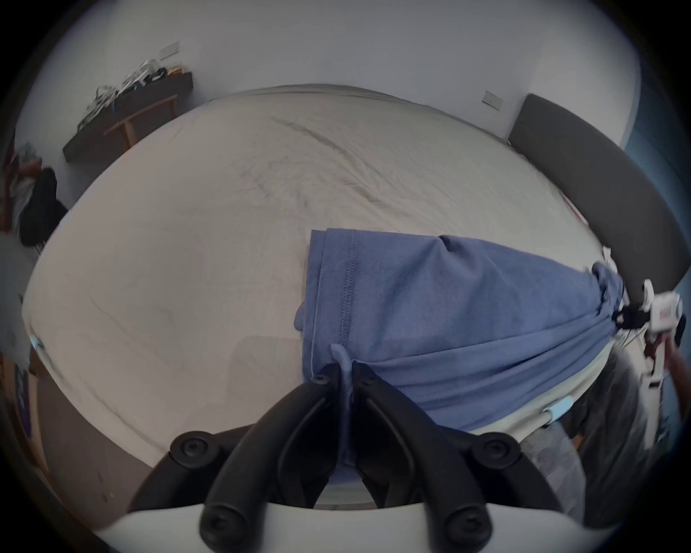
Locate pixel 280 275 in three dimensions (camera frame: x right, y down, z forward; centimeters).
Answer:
(-4.6, -0.1, 13.8)

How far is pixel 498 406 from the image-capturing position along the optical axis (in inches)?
4.40

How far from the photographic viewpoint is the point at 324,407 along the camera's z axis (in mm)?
71

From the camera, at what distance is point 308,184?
0.200 metres

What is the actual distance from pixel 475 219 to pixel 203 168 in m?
0.365

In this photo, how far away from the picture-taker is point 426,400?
0.111 metres

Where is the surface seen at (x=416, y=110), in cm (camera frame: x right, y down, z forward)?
(32.0, -76.3, 69.3)

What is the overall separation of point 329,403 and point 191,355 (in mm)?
93

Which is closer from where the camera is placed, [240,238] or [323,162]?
[240,238]

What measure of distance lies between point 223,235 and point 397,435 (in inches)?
6.95

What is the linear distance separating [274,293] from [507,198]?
417 millimetres

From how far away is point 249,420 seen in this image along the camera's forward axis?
0.086 meters

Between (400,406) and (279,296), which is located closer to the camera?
(400,406)

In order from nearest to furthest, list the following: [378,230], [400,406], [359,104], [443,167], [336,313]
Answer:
1. [400,406]
2. [336,313]
3. [378,230]
4. [443,167]
5. [359,104]

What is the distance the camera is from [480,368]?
120 mm

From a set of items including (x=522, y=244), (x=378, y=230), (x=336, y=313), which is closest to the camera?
(x=336, y=313)

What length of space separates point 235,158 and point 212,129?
0.775 ft

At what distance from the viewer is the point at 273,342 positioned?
11.3 centimetres

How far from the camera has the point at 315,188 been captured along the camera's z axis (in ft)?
0.645

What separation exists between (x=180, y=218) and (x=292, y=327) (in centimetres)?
16.4

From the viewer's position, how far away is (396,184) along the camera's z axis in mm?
223

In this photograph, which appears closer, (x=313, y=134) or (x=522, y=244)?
(x=522, y=244)

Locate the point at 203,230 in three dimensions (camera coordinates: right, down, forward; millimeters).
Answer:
(-127, -42, 150)
